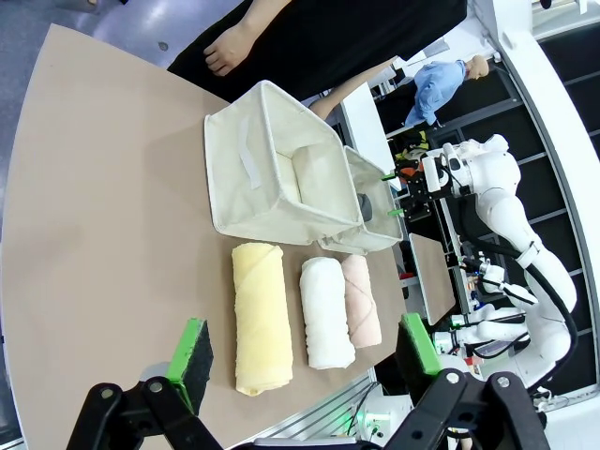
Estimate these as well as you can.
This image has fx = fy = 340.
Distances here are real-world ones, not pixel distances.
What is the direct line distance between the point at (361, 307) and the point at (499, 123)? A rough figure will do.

159 in

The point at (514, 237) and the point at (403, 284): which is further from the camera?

the point at (403, 284)

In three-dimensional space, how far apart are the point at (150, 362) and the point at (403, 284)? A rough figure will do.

75 in

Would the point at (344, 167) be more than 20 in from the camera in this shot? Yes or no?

yes

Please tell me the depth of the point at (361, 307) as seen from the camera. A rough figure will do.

29 in

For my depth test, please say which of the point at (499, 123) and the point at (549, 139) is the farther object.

the point at (499, 123)

